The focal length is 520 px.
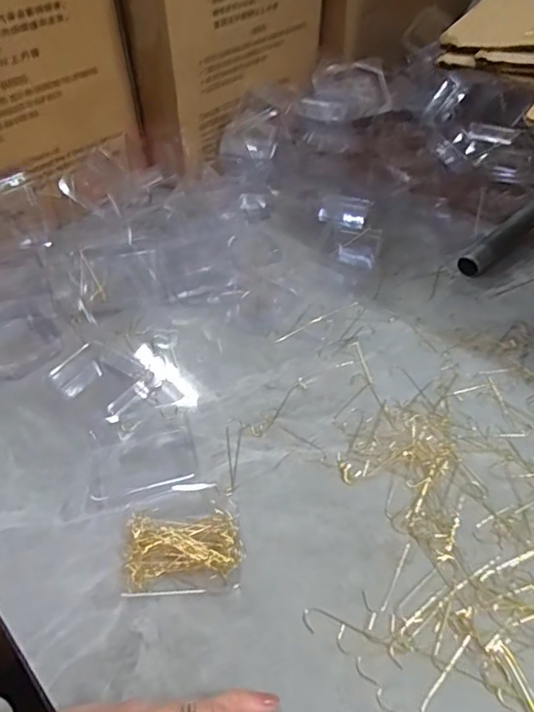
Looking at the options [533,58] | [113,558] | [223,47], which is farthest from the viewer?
[223,47]

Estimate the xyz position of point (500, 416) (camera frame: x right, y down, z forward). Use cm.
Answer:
(18.2, 4.6, 42.5)

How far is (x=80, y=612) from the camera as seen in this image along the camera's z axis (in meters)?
0.32

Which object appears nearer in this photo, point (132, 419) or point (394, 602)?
point (394, 602)

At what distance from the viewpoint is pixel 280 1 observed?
633 mm

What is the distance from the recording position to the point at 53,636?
1.031 feet

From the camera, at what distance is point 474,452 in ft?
1.32

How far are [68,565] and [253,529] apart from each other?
122 millimetres

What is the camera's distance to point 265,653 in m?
0.31

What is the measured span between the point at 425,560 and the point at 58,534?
9.53 inches

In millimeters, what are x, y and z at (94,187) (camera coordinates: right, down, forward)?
(-210, -205, 608)

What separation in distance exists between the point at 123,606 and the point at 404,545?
18.1cm

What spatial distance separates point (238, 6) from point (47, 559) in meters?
0.60

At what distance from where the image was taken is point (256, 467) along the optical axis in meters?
0.39

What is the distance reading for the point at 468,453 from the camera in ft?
1.32

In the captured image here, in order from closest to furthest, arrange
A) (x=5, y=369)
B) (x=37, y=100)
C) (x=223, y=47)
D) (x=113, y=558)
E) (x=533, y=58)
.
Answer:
1. (x=113, y=558)
2. (x=533, y=58)
3. (x=5, y=369)
4. (x=37, y=100)
5. (x=223, y=47)

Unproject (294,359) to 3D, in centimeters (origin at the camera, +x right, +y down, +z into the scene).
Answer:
(2.3, 0.1, 46.8)

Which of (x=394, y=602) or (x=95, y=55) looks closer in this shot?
(x=394, y=602)

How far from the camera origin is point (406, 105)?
0.72 metres

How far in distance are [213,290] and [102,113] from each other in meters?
0.26

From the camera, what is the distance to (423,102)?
2.323 feet

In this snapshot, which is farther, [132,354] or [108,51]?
[108,51]

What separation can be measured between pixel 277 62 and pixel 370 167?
0.624 feet
